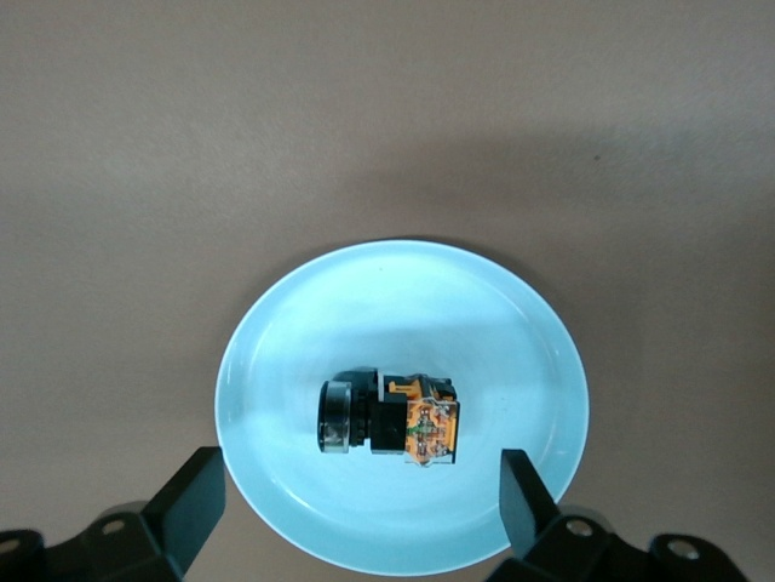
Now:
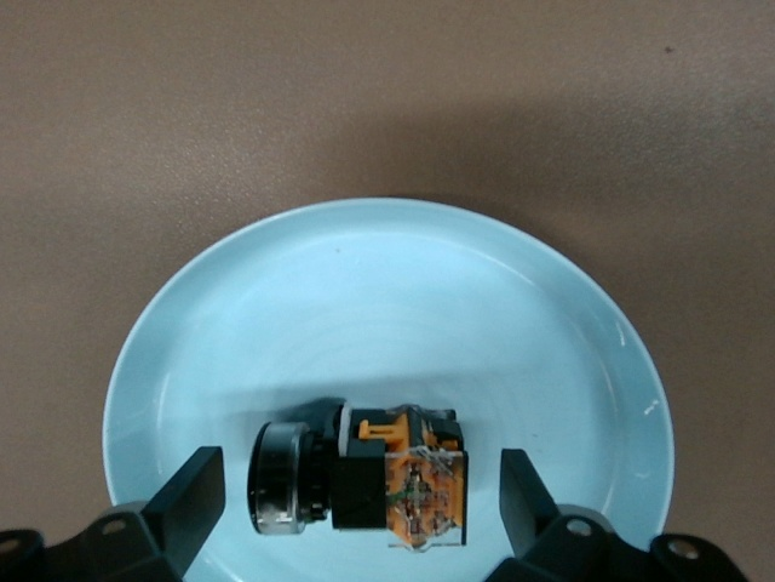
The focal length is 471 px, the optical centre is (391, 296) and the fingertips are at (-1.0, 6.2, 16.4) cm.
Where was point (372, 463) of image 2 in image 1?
[399, 406]
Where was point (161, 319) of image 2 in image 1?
[259, 313]
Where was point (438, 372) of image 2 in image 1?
[440, 351]
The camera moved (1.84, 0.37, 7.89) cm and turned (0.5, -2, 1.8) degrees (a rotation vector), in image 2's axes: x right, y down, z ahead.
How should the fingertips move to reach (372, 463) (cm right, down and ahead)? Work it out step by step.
Match in image 1: (399, 406)
Lens distortion: small
Without the rotation = (399, 406) rotated by (-0.5, 2, -1.8) degrees = (419, 410)
Disparity in y = 410 - 463 = -53 px
Pixels from centre = 410 - 296 = 114 px
Depth = (focal length * move down - pixels from centre * move ahead) / disparity = (471 * 0.37 - 114 * 7.89) / (-53) = (174.27 - 899.46) / (-53) = -725.19 / (-53) = 13.7 cm
Right of the camera = (x - centre x) * depth / focal length = (372 - 391) * 13.7 / 471 = -0.6 cm
Down from the camera = (y - centre y) * depth / focal length = (463 - 296) * 13.7 / 471 = 4.9 cm
Offset = (right, down, depth) - fingertips = (-0.6, 4.9, 13.7) - (-1.0, 6.2, 16.4) = (0.4, -1.3, -2.7) cm
If I closed now, would that point be between the fingertips? maybe
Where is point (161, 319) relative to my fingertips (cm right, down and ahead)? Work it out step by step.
Match in image 1: (259, 313)
Lens distortion: small
Without the rotation = (259, 313) rotated by (-0.5, 2, -1.8) degrees = (277, 321)
Disparity in x = 277 - 161 = 116 px
Pixels from centre = 277 - 391 = -114 px
Depth = (focal length * move right - pixels from centre * move ahead) / disparity = (471 * 1.84 - (-114) * 7.89) / 116 = (866.64 - (-899.46)) / 116 = 1766.1 / 116 = 15.2 cm
Right of the camera = (x - centre x) * depth / focal length = (161 - 391) * 15.2 / 471 = -7.4 cm
Down from the camera = (y - centre y) * depth / focal length = (319 - 296) * 15.2 / 471 = 0.7 cm
Offset = (right, down, depth) - fingertips = (-7.4, 0.7, 15.2) - (-1.0, 6.2, 16.4) = (-6.4, -5.5, -1.2) cm
If I closed now, would that point be between the fingertips? no
